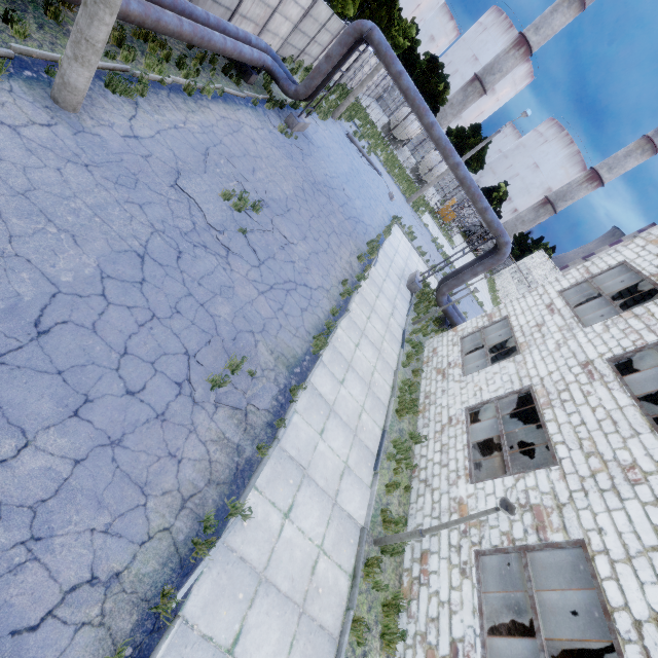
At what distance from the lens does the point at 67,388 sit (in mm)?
4613

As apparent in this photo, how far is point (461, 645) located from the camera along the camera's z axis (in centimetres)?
599

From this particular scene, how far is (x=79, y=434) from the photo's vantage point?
448cm

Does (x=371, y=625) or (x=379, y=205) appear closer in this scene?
(x=371, y=625)

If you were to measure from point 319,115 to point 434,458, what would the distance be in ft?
68.4

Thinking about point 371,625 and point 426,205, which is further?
point 426,205

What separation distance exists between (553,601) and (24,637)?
16.3 metres

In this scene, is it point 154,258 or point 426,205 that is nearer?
point 154,258

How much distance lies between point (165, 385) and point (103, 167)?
4844mm

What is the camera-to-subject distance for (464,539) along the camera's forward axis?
7453mm

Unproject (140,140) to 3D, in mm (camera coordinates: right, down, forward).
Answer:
(-4588, -4588, 8000)

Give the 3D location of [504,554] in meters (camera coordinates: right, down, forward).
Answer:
(3.61, 4.65, 6.78)

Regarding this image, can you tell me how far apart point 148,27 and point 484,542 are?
15372 millimetres

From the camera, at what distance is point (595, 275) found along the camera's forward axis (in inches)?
463

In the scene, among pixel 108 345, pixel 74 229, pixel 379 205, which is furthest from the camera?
pixel 379 205

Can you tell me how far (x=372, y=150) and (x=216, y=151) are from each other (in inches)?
894

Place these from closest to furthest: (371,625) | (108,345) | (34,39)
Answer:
(108,345), (371,625), (34,39)

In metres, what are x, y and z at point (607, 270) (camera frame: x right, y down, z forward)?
(9.77, -2.04, 11.56)

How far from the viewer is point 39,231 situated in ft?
17.4

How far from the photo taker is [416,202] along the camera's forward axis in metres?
33.5

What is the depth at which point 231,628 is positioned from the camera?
4738 millimetres

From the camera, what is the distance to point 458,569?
23.1ft

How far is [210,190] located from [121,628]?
903 cm
